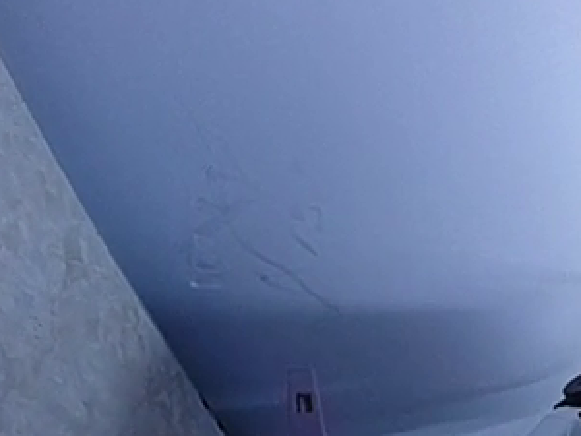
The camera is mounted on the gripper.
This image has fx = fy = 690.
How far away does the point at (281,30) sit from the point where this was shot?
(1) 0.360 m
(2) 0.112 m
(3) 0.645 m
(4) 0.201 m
3
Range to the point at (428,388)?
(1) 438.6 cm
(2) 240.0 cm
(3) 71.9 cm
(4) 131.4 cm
3
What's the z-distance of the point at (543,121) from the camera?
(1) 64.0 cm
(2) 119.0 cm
1
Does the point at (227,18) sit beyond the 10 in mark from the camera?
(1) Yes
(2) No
1
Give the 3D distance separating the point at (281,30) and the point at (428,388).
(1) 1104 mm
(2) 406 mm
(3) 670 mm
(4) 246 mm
2
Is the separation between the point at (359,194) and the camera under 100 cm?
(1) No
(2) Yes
2
